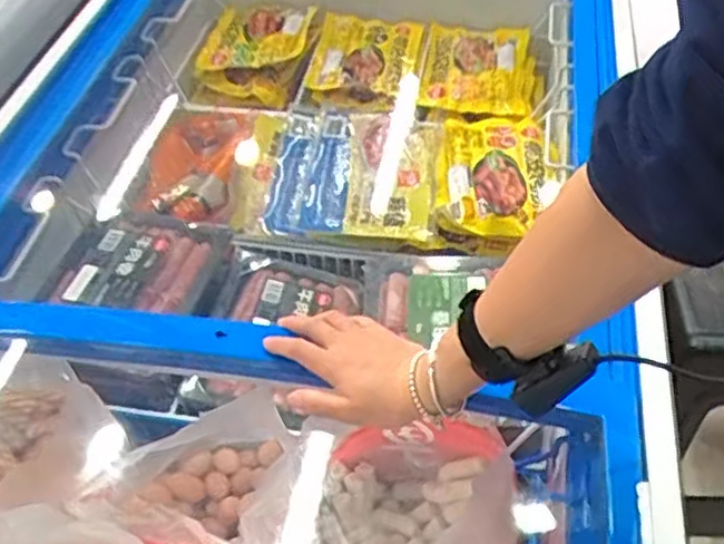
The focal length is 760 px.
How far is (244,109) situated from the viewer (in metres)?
1.221

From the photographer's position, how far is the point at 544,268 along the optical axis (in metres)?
0.502

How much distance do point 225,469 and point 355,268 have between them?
0.320 metres

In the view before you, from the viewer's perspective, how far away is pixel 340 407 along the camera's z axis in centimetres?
61.0

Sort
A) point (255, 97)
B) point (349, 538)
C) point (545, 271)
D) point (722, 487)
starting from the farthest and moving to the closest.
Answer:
point (722, 487) → point (255, 97) → point (349, 538) → point (545, 271)

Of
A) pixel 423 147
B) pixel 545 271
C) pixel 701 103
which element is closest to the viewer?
pixel 701 103

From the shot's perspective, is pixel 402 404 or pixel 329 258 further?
pixel 329 258

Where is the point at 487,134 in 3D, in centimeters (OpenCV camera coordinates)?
(18.1, -19.8, 110.1)

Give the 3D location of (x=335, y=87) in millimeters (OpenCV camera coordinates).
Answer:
(-44, -312, 1294)

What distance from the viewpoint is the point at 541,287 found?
1.663 ft

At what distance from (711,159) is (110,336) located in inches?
20.49

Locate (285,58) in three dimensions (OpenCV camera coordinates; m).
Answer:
(-0.134, -0.375, 1.342)

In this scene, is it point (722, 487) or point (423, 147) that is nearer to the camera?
point (423, 147)

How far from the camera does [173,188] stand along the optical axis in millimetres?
1145

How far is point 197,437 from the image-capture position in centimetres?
71.1

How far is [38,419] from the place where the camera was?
2.549ft

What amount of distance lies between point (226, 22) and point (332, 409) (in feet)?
3.272

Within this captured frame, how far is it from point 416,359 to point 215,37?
101.9cm

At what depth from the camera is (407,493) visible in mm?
835

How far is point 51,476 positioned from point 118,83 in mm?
590

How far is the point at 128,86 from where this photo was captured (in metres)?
1.065

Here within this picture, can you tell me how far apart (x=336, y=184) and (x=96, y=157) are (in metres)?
0.327

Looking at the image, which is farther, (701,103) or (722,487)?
(722,487)
